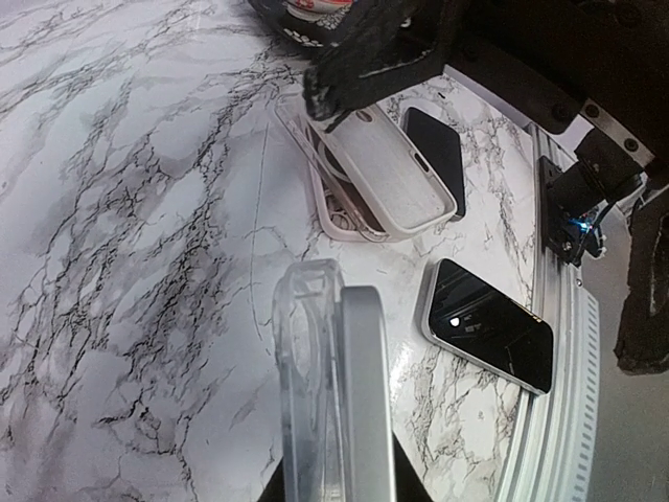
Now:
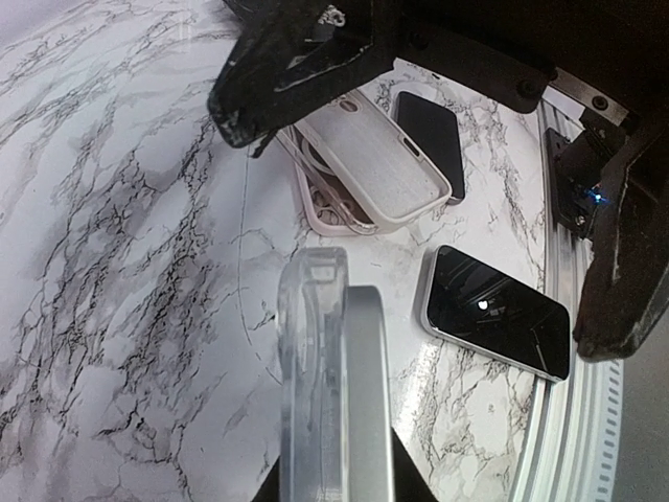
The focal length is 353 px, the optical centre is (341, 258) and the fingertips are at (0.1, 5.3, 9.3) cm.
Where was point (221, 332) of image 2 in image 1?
[231, 325]
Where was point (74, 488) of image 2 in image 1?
[69, 478]
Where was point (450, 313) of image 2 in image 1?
[447, 322]
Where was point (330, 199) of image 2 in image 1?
[345, 203]
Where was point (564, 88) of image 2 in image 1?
[596, 121]
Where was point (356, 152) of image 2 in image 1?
[370, 161]
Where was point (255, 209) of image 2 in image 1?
[269, 207]
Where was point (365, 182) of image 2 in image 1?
[378, 191]
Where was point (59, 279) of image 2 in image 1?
[63, 258]
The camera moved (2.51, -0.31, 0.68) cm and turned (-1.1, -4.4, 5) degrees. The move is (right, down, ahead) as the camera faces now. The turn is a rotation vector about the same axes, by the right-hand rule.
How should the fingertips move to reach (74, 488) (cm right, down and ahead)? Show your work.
In image 1: (69, 478)
Lens distortion: too large to triangulate
Estimated depth ≈ 12.6 cm
Right of the camera ≈ -14.6 cm
Down from the camera ≈ 12.6 cm
From the fingertips = (right, down, depth) − fingertips = (-14.6, 12.6, 12.6) − (0.1, 5.3, 9.3) = (-14.7, 7.3, 3.3) cm
Would the fingertips close on that exact spot? no
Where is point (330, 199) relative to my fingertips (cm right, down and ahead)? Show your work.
In image 1: (345, 203)
Lens distortion: small
Corrected for the turn = (345, 203) rotated by (1.1, 4.4, -5) degrees = (367, 195)
Shift in x = 367 − 330 = 37 px
Pixels from centre = 367 − 341 = 26 px
Depth = (focal length × move right − pixels from centre × move ahead) / shift = (353 × 2.51 − 26 × 0.68) / 37 = (886.03 − 17.68) / 37 = 868.35 / 37 = 23.5 cm
Right of the camera = (x − centre x) × depth / focal length = (330 − 341) × 23.5 / 353 = -0.7 cm
Down from the camera = (y − centre y) × depth / focal length = (199 − 258) × 23.5 / 353 = -3.9 cm
From the fingertips = (right, down, depth) − fingertips = (-0.7, -3.9, 23.5) − (0.1, 5.3, 9.3) = (-0.8, -9.2, 14.2) cm
Would the fingertips close on that exact spot? no
